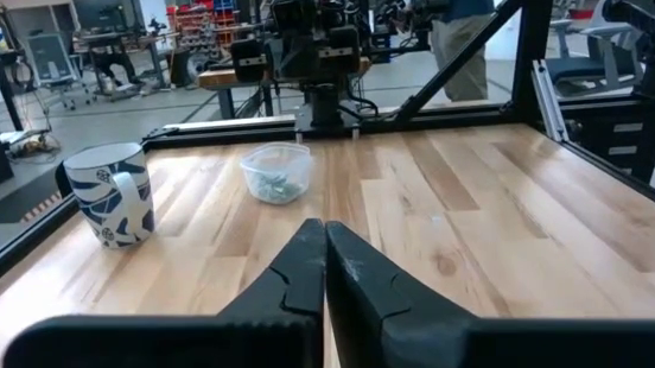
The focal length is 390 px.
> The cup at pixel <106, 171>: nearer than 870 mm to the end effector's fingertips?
Yes
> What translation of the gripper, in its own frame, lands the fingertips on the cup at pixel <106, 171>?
Left: 207 mm, down: 78 mm, forward: 281 mm
